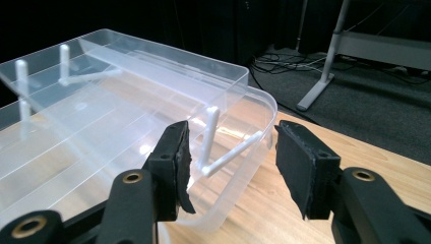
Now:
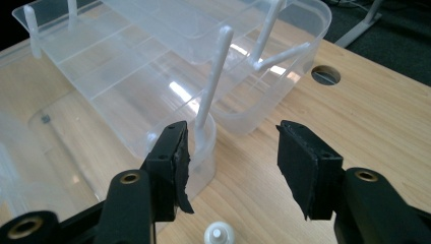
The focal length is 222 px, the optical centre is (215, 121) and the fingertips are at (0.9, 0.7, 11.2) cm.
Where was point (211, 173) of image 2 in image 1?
out of view
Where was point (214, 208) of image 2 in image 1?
out of view
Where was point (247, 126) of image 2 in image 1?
[217, 219]
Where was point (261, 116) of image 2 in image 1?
[231, 203]
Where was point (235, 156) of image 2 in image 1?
out of view
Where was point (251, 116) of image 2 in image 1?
[221, 205]
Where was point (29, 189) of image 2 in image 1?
out of view
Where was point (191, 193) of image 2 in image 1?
out of view
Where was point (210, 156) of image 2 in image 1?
out of view
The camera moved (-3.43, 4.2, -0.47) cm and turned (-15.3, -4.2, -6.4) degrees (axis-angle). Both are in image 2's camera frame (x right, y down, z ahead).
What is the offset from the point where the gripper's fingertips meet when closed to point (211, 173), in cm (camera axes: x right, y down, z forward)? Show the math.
Same point in image 1: out of view, so can't triangulate
Depth ≈ 28.6 cm
Right of the camera ≈ -0.4 cm
Down from the camera ≈ 6.6 cm
From the fingertips = (right, down, depth) − fingertips = (-0.4, 6.6, 28.6) − (0.9, 0.7, 11.2) = (-1.3, 5.9, 17.4) cm
If I closed now, would that point be between the fingertips? no
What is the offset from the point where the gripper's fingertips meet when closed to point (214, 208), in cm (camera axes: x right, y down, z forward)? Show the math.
Same point in image 1: out of view, so can't triangulate
Depth ≈ 27.8 cm
Right of the camera ≈ 0.0 cm
Down from the camera ≈ 11.0 cm
From the fingertips = (right, down, depth) − fingertips = (0.0, 11.0, 27.8) − (0.9, 0.7, 11.2) = (-0.9, 10.3, 16.6) cm
If I closed now, would that point be between the fingertips? no
